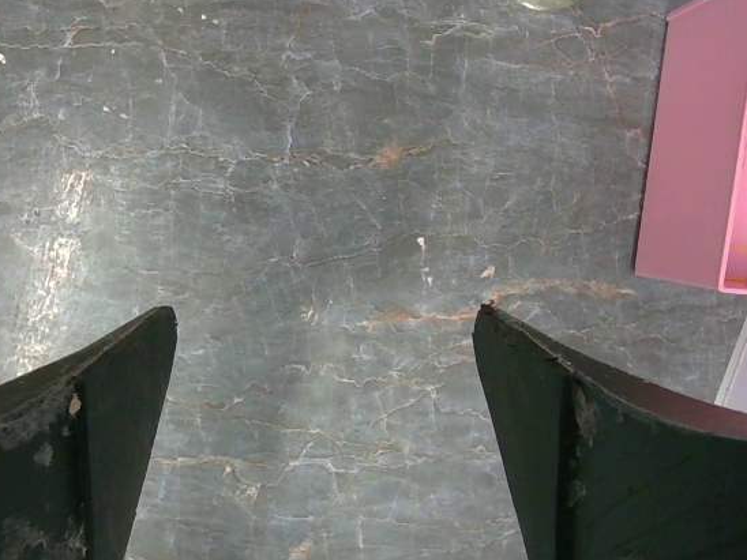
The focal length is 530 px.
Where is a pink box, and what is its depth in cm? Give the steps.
Pixel: (704, 236)
Endpoints: (702, 0), (702, 285)
Apparent size = 285 - 0 = 285 px
True size ≈ 16.5 cm
Distance = focal length × true size / apparent size = 530 × 16.5 / 285 = 30.7 cm
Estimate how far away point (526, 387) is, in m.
0.113
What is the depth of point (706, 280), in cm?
28.1
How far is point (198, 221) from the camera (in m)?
0.318
